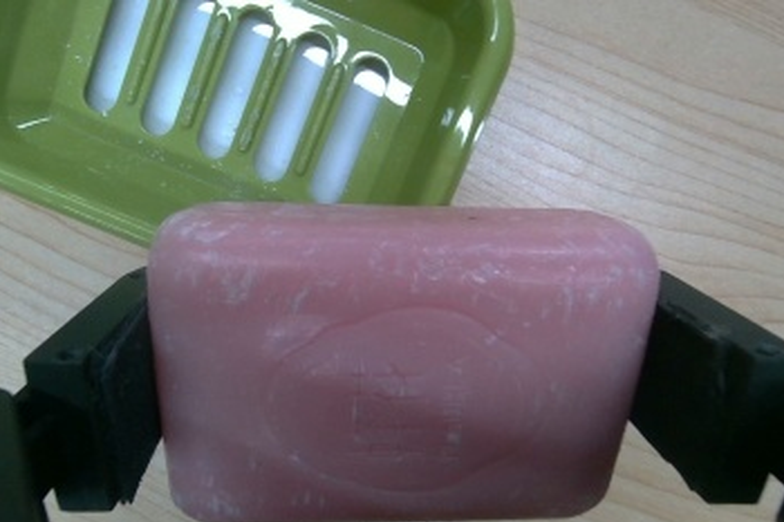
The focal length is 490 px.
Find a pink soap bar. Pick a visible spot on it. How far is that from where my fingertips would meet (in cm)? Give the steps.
Where the fingertips would meet: at (400, 296), depth ≈ 11.2 cm
Pink soap bar: at (399, 346), depth ≈ 6.7 cm
Ahead = object depth - fingertip depth = 6.7 - 11.2 = -4.5 cm
Right of the fingertips ≈ -0.4 cm
Down from the fingertips ≈ 0.4 cm
Total distance = √(ahead² + right² + down²) = √((-4.5)² + (-0.4)² + 0.4²) = 4.5 cm
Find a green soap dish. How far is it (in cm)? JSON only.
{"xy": [133, 108], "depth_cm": 13.7}
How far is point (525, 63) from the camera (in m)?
0.143
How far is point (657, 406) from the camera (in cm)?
7.5
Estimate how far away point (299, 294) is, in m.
0.064
